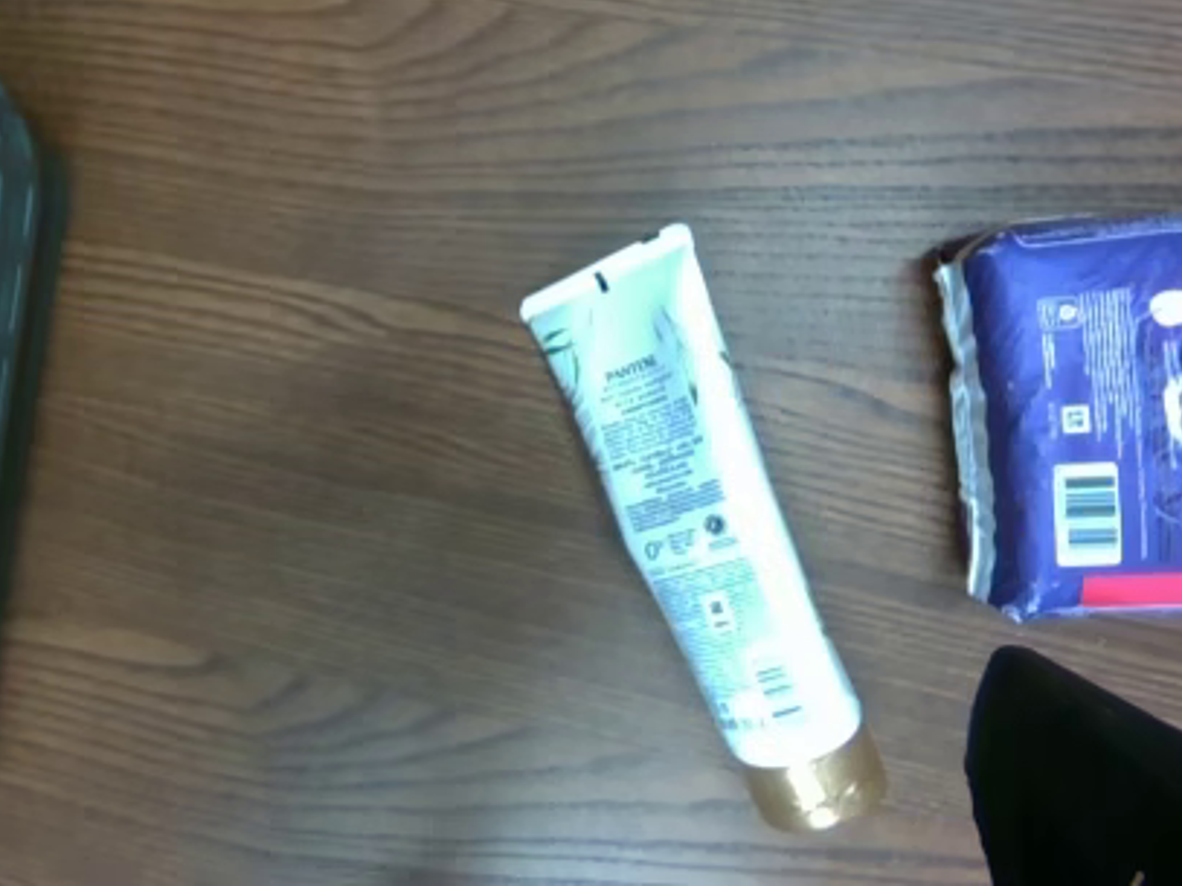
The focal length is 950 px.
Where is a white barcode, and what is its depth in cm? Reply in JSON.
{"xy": [1084, 480], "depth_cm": 29.8}
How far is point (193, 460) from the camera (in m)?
0.40
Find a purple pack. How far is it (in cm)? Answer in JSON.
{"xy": [1168, 338], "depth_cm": 29.1}
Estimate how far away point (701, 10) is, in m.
0.37
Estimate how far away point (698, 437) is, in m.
0.33
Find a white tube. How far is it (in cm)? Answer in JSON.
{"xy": [620, 320], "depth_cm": 35.0}
